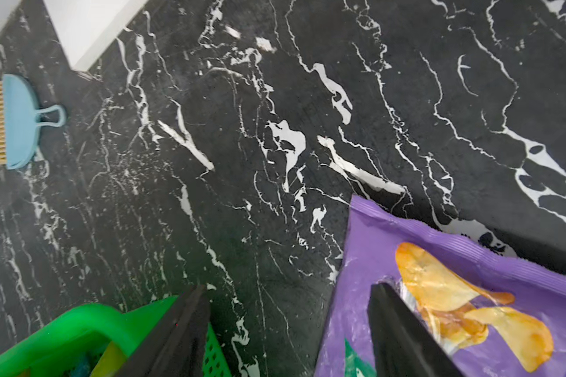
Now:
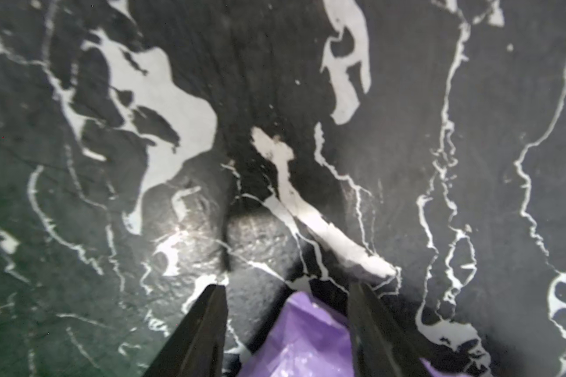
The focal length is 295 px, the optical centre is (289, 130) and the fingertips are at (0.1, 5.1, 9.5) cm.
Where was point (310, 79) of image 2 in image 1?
[330, 112]
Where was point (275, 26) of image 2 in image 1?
[314, 100]
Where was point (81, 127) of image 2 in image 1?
[266, 153]
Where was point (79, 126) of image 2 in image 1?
[266, 152]
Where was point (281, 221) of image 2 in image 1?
[339, 172]
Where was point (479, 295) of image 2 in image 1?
[467, 196]
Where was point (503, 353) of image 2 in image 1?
[521, 243]
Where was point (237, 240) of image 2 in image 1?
[324, 187]
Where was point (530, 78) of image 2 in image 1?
[416, 79]
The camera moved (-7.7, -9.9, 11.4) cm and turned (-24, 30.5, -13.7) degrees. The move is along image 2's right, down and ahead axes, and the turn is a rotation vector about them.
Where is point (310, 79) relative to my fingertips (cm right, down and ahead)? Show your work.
Match in image 1: (330, 112)
Lens distortion: small
Corrected for the turn = (330, 112) rotated by (24, -30.5, 13.7) degrees = (182, -41)
Parallax in x = 182 - 310 = -128 px
Pixels from centre = 182 - 289 = -107 px
Depth = (focal length * move right - pixels from centre * move ahead) / parallax = (295 * (-7.7) - (-107) * 11.4) / (-128) = (-2271.5 - (-1219.8)) / (-128) = -1051.7 / (-128) = 8.2 cm
Right of the camera = (x - centre x) * depth / focal length = (310 - 289) * 8.2 / 295 = 0.6 cm
Down from the camera = (y - centre y) * depth / focal length = (79 - 130) * 8.2 / 295 = -1.4 cm
From the fingertips = (right, down, depth) - fingertips = (0.6, -1.4, 8.2) - (0.1, 5.1, 9.5) = (0.5, -6.5, -1.3) cm
Between the fingers? no
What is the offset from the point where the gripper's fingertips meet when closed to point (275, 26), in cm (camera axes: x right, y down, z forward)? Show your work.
Match in image 1: (314, 100)
Lens distortion: small
Corrected for the turn = (314, 100) rotated by (24, -30.5, 13.7) degrees = (164, -66)
Parallax in x = 164 - 275 = -111 px
Pixels from centre = 164 - 289 = -125 px
Depth = (focal length * move right - pixels from centre * move ahead) / parallax = (295 * (-7.7) - (-125) * 11.4) / (-111) = (-2271.5 - (-1425)) / (-111) = -846.5 / (-111) = 7.6 cm
Right of the camera: about -0.4 cm
Down from the camera: about -2.5 cm
From the fingertips = (right, down, depth) - fingertips = (-0.4, -2.5, 7.6) - (0.1, 5.1, 9.5) = (-0.5, -7.6, -1.9) cm
Between the fingers? no
